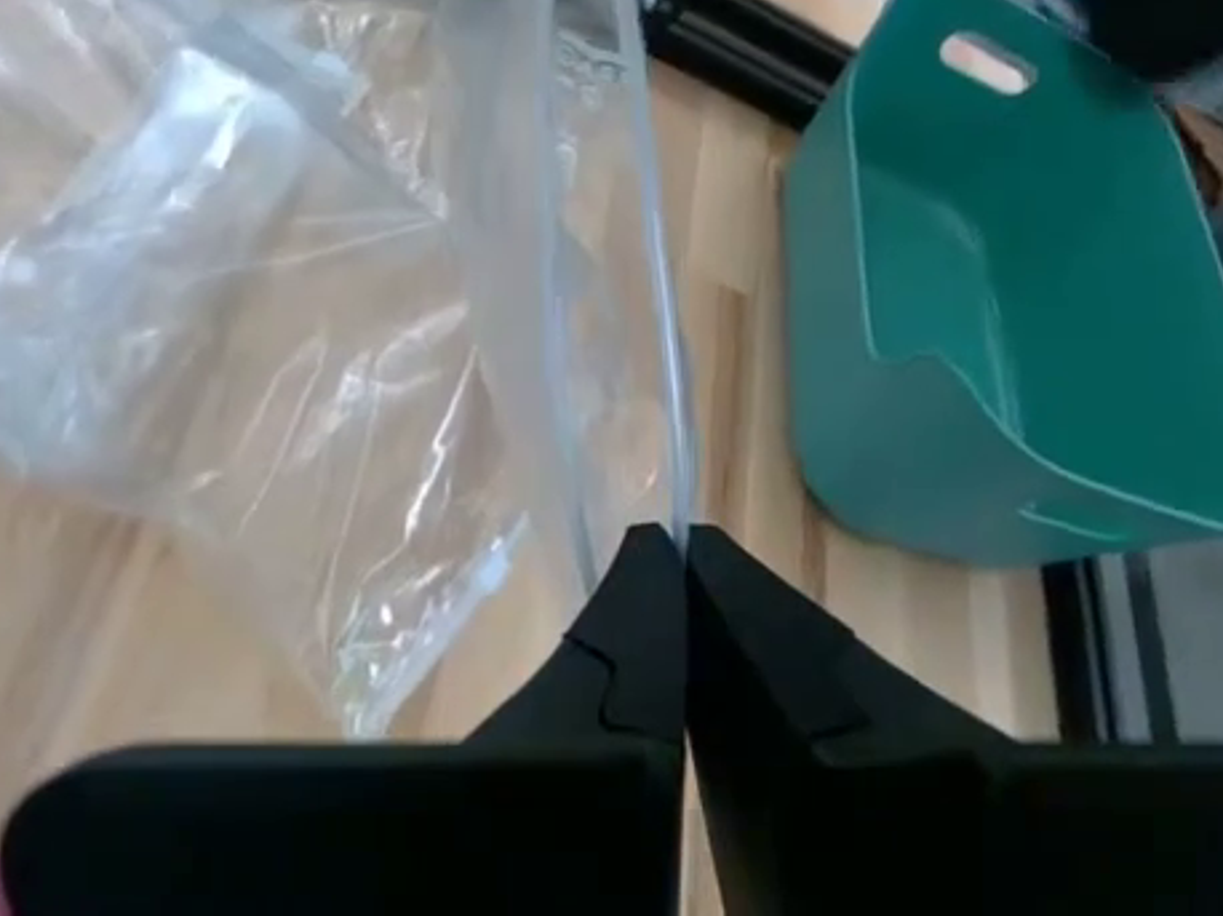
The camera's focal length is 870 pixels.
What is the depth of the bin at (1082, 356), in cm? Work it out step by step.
Actual size ≈ 21.3 cm
Edges: (788, 291), (1209, 234)
Size in the image = √((1209 - 788)² + (291 - 234)²) = 425 px
Depth = focal length × actual size / size in the image = 870 × 21.3 / 425 = 43.6 cm
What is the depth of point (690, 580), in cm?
8.9
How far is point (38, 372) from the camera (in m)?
0.23
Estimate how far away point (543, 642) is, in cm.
32.7
